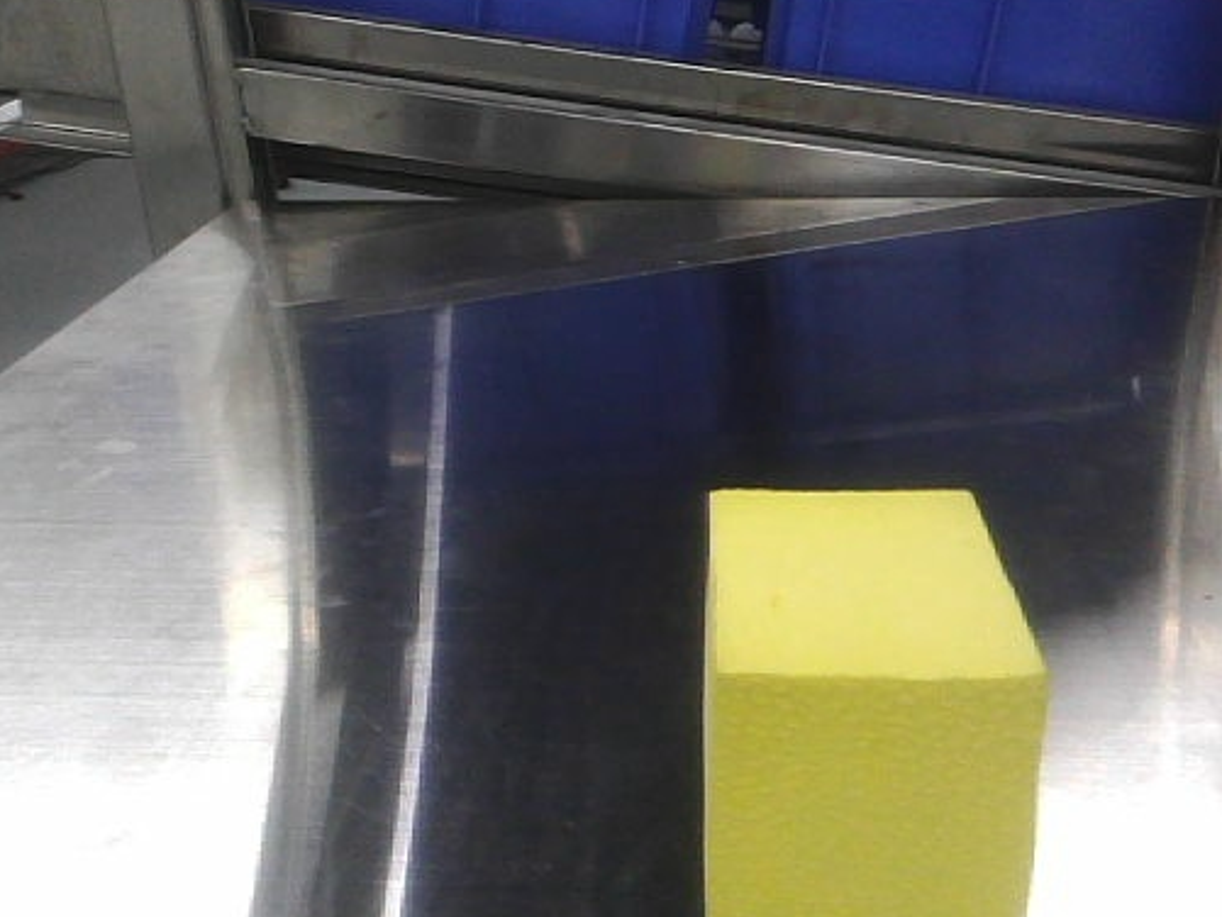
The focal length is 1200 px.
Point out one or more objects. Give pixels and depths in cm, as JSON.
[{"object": "stainless steel shelf frame", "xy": [367, 167], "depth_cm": 76.9}]
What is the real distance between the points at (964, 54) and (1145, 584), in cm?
48.2
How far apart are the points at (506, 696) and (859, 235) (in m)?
0.51
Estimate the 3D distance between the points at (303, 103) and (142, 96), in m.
0.09
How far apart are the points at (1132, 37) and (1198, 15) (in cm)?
3.9
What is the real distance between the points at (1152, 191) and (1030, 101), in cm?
9.3
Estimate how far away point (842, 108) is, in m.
0.72
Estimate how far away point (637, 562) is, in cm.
34.6
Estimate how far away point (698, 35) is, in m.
0.76
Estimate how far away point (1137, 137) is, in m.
0.72
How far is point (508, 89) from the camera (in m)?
0.72
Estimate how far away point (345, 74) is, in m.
0.72
